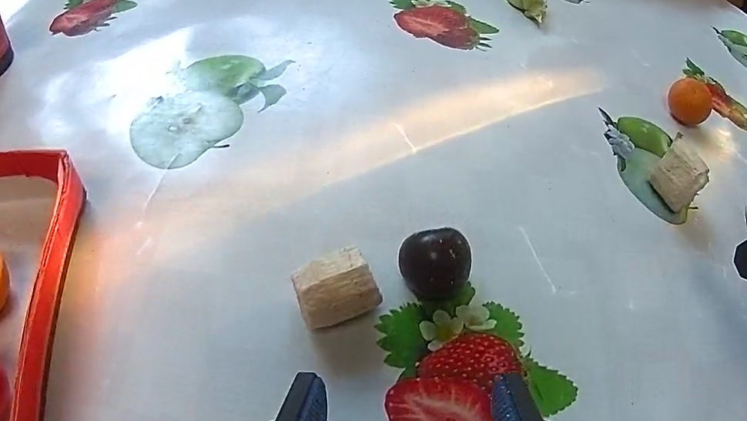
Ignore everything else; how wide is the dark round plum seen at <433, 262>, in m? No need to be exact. I'd say 0.03 m.
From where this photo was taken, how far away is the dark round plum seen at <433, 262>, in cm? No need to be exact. I'd estimate 17 cm.
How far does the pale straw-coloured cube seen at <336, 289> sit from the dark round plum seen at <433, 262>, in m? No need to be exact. approx 0.04 m
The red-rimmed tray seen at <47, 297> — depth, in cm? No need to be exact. Around 14 cm.
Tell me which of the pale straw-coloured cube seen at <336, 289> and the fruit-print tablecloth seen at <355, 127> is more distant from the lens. The fruit-print tablecloth is the more distant one.
